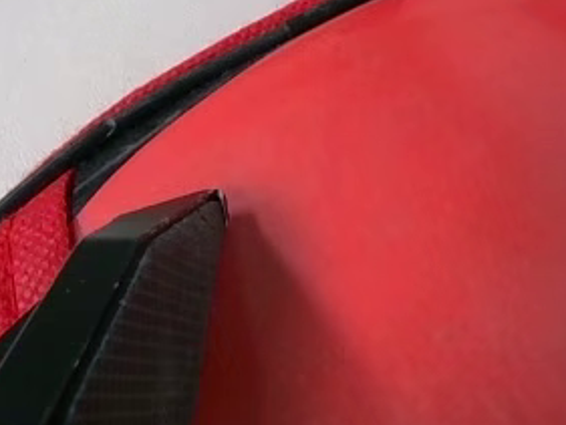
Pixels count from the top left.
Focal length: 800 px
* **point (9, 287) depth (from camera):** 4 inches
* **point (335, 391) depth (from camera):** 4 inches
* **point (536, 262) depth (from camera):** 4 inches
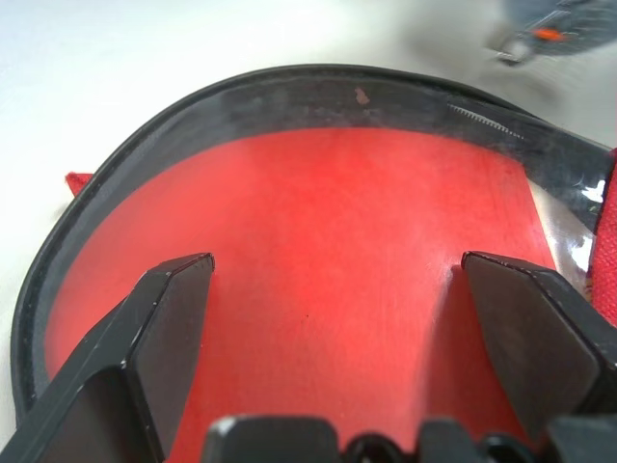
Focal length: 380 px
* **point (76, 375) depth (from camera):** 2 inches
* **point (394, 389) depth (from camera):** 4 inches
* **point (493, 137) depth (from camera):** 5 inches
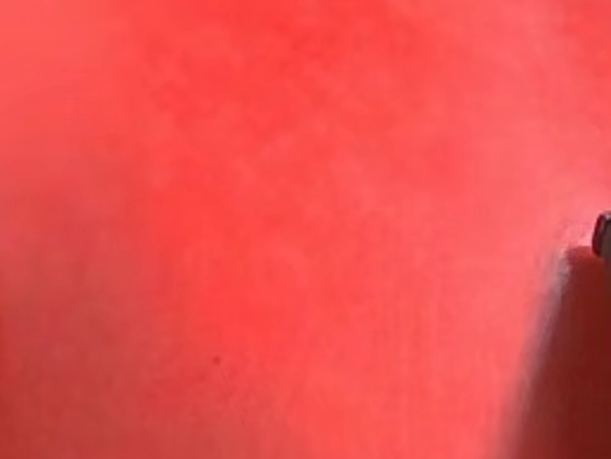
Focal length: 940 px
* **point (365, 235) depth (from camera):** 4 inches
* **point (292, 287) depth (from camera):** 4 inches
* **point (240, 223) depth (from camera):** 4 inches
